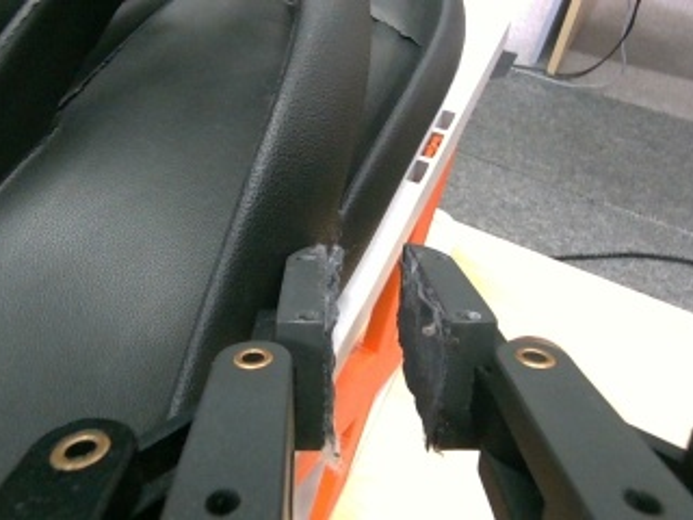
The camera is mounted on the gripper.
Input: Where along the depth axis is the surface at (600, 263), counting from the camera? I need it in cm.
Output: 106.6 centimeters.
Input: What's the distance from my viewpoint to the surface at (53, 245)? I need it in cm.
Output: 14.8 centimeters.
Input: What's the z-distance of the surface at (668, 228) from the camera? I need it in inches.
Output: 43.6 inches.
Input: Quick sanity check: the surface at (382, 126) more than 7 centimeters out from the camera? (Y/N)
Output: Y.
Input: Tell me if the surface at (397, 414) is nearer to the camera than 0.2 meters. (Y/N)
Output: N.
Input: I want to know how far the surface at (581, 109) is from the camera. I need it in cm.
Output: 132.8 centimeters.
